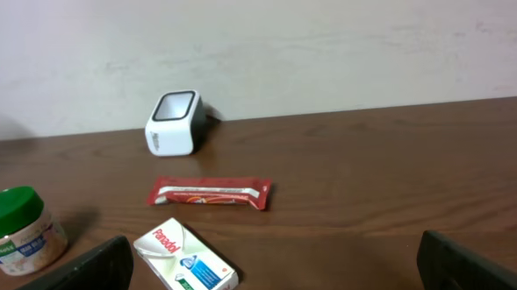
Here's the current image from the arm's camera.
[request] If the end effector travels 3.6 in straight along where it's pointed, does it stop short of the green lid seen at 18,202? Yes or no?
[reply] yes
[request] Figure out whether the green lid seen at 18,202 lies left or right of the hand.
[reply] left
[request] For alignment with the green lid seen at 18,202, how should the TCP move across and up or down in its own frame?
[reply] 10.6 in left, 3.9 in down
